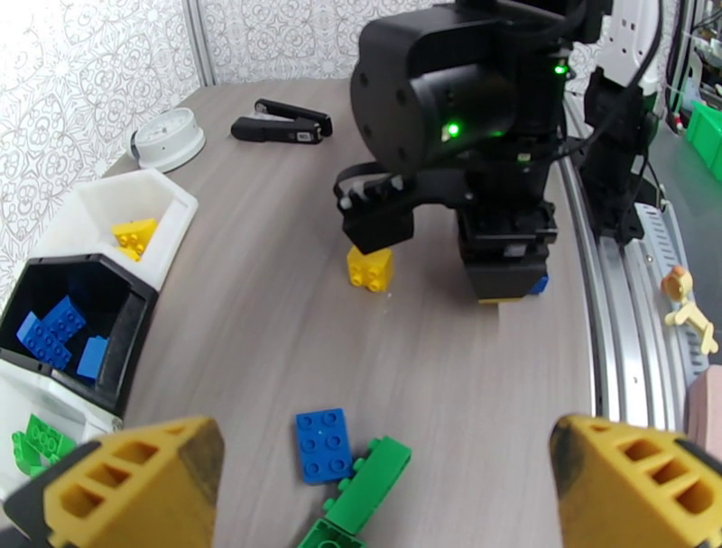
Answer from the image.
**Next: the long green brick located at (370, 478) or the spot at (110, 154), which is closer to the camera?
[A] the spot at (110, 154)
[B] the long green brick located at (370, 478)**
[B]

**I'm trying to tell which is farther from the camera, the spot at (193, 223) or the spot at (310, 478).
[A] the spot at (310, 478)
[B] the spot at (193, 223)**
[B]

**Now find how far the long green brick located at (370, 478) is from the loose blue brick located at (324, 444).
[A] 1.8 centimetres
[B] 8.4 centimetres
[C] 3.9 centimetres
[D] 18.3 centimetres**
[C]

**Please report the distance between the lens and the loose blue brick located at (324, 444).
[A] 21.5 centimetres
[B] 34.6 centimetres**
[A]

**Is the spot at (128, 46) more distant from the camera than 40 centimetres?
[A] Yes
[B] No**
[A]

